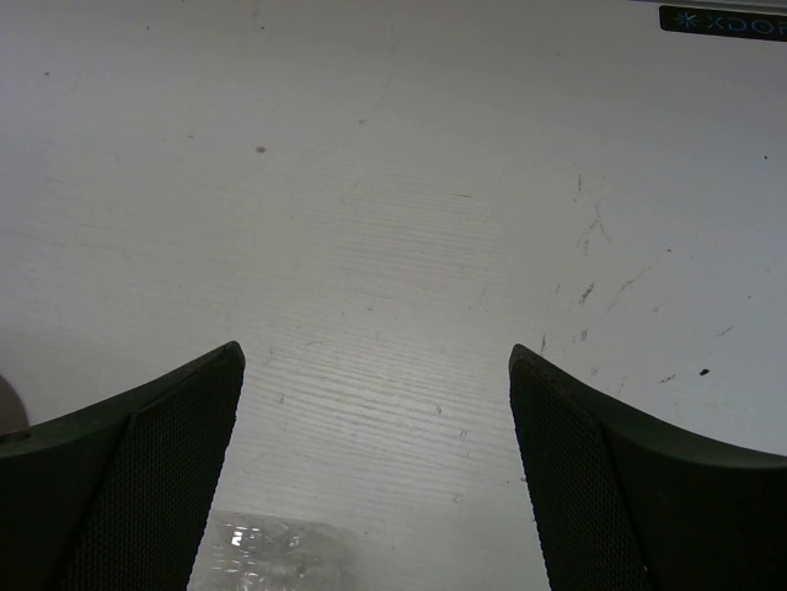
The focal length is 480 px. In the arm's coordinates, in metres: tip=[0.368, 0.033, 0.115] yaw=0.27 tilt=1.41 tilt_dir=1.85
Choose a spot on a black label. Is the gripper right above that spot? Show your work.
Black label: at (719, 22)
Where the gripper would land: (390, 439)
Gap right in the picture ≈ 0.263 m
Gap up in the picture ≈ 0.328 m
Picture right, in the arm's axes = (cos(yaw), sin(yaw)) = (cos(0.27), sin(0.27)) = (0.964, 0.267)
Picture up, in the arm's axes = (-sin(yaw), cos(yaw)) = (-0.267, 0.964)
Move = gap right × picture right + gap up × picture up = 0.263 × (0.964, 0.267) + 0.328 × (-0.267, 0.964) = (0.166, 0.386) m
New position = tip + move = (0.368, 0.033) + (0.166, 0.386) = (0.534, 0.419) m
Distance to move = √(0.166² + 0.386²) = 0.420 m
Lined up (within 0.02 m)? 0.420 ≥ 0.02, so no
